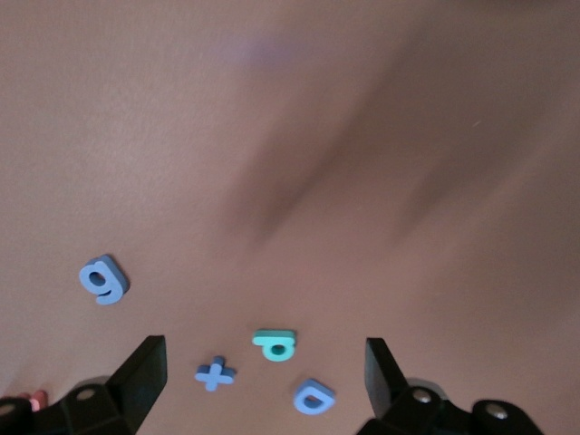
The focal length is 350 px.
Relative to the surface at (248,28), how far back does the surface at (530,358) sit?
Answer:
That's about 10.9 cm.
Check: the surface at (455,76) nearer than 30 cm to camera?
Answer:
yes
How far would I have to move to get from the surface at (530,358) to the surface at (294,111) in a straight line?
Answer:
I'd say 29.0 cm.
Give me the depth of the surface at (294,111).
Answer:
It's about 20.9 cm away.
From where the camera sits, does the surface at (258,366) lie nearer than the surface at (549,208)?
Answer:
no
In this picture, how far from the camera is the surface at (454,19)?
Answer:
Depth: 19.4 cm.
